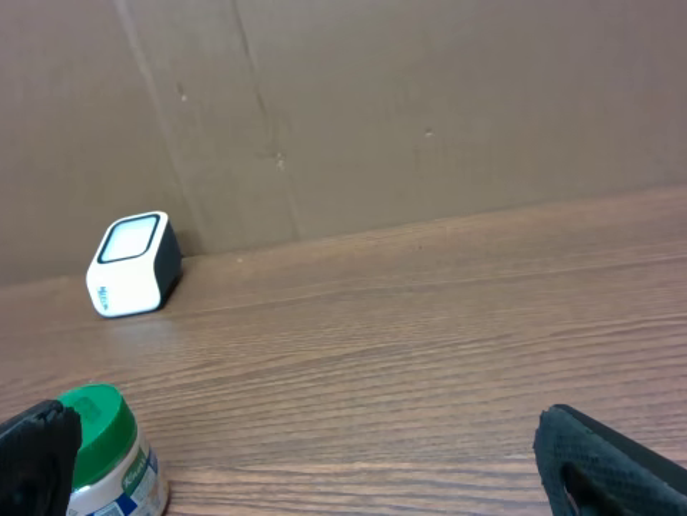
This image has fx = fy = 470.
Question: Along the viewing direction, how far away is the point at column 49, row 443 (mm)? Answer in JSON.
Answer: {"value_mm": 79}

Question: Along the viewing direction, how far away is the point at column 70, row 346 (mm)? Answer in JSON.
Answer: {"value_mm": 522}

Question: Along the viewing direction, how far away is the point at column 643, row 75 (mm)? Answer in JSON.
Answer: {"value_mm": 519}

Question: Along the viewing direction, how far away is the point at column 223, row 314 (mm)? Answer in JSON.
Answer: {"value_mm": 515}

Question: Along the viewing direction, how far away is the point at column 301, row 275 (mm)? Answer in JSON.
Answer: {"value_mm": 560}

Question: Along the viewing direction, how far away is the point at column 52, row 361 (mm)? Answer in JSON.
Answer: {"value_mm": 498}

